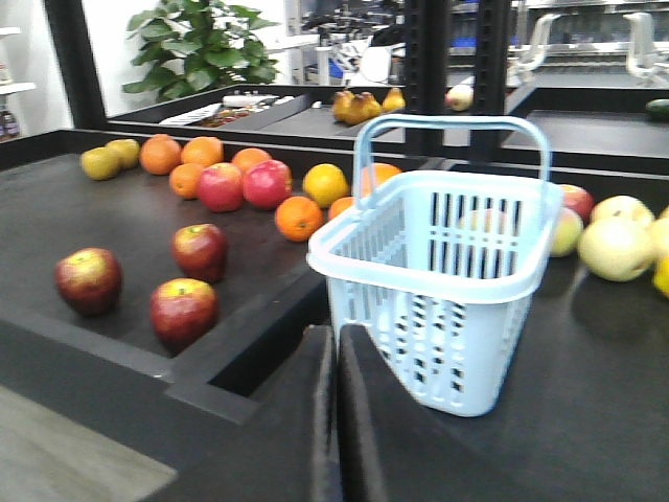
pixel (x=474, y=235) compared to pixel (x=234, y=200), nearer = pixel (x=474, y=235)
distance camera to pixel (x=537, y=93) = 1632 mm
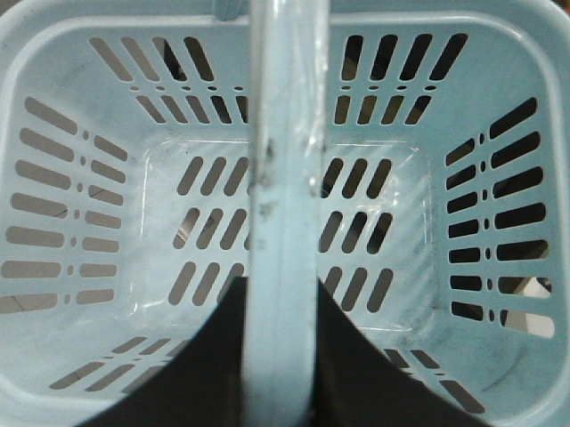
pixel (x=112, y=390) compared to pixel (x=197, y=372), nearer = pixel (x=197, y=372)
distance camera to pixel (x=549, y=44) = 192 mm
